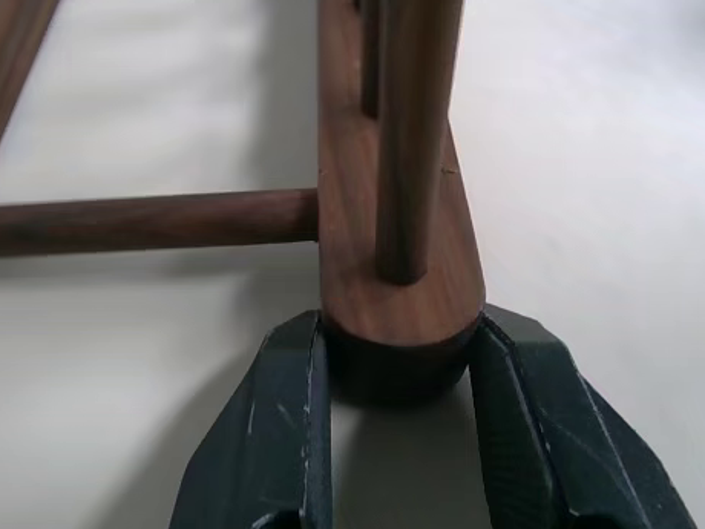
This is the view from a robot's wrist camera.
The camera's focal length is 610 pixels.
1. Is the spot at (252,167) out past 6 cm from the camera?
yes
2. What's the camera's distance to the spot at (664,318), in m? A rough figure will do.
0.11 m
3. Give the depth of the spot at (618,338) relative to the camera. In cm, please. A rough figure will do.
11 cm
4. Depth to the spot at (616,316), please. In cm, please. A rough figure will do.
11 cm
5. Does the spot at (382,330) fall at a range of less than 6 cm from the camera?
no
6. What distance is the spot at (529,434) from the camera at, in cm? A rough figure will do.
7 cm
